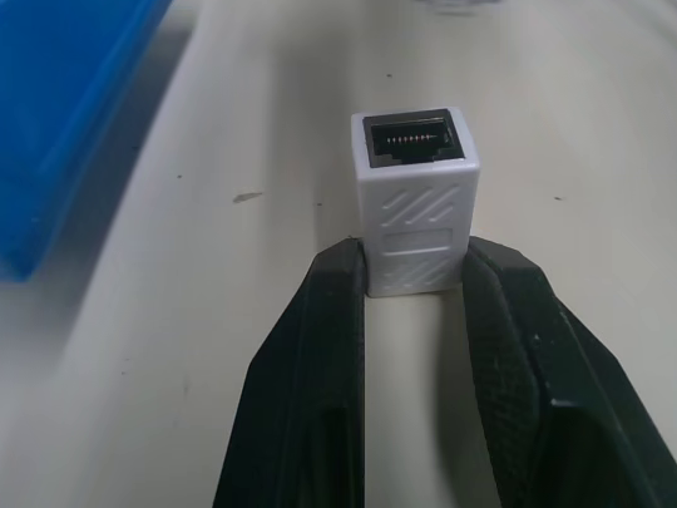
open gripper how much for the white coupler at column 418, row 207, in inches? Looks like 0.8 in.
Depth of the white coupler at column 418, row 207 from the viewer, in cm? 8.6 cm or so.
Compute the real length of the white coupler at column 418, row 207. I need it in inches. I'd say 1.4 in.
